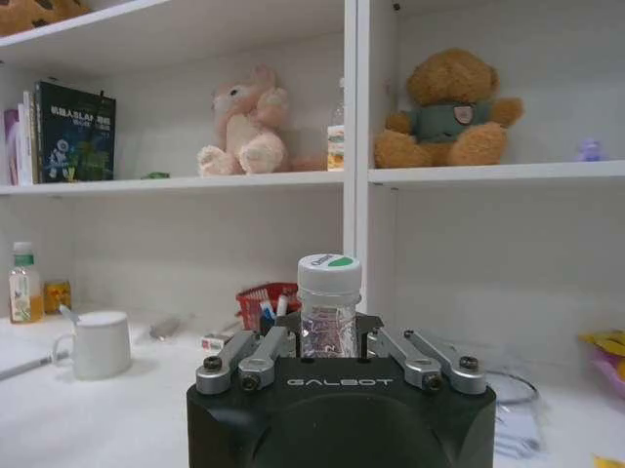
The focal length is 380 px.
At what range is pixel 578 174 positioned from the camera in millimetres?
469

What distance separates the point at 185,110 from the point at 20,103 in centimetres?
41.0

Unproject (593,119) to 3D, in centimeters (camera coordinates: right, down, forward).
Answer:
(49.2, -20.4, 65.4)

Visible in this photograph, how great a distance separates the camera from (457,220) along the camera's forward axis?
2.449 ft

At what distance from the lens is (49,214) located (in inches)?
44.00

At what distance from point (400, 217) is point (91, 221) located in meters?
0.926

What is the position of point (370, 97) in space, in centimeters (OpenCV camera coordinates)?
(9.4, -21.2, 57.6)

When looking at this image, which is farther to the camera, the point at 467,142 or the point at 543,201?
the point at 543,201

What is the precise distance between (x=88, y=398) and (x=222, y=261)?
453 mm

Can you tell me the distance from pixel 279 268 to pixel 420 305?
329 millimetres

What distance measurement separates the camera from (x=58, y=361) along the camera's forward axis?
70.6 cm

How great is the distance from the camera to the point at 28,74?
1.054 metres

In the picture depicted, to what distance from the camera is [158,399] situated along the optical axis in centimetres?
57.2

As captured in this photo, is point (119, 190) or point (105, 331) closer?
point (105, 331)

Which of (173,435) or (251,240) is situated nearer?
(173,435)

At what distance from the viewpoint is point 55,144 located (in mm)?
966

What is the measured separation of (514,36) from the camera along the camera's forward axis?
27.19 inches
